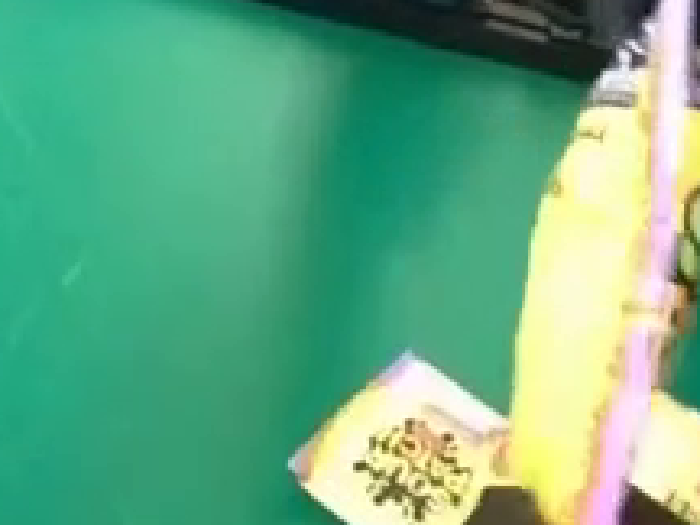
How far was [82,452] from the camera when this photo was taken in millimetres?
368

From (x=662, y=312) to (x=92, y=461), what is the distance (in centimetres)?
30.1

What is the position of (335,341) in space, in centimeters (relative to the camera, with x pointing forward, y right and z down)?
(41.5, -0.5, 3.2)

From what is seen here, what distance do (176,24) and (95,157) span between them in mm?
96

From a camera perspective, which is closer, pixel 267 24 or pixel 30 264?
pixel 30 264

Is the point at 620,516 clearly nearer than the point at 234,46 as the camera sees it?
Yes

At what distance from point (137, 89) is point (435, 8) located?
153mm

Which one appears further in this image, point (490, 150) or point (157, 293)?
point (490, 150)

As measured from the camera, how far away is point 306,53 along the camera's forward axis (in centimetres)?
52.1

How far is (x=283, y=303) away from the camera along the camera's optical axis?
16.63 inches

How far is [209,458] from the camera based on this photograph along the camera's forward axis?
1.227 feet

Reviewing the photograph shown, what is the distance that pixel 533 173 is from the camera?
497 mm

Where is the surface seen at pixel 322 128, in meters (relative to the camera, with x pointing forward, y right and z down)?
(0.491, -0.011, -0.060)

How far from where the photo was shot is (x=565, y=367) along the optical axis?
0.102 metres

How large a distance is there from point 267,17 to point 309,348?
195mm

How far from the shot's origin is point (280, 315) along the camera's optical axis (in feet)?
1.373

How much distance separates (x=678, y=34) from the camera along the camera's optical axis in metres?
0.102
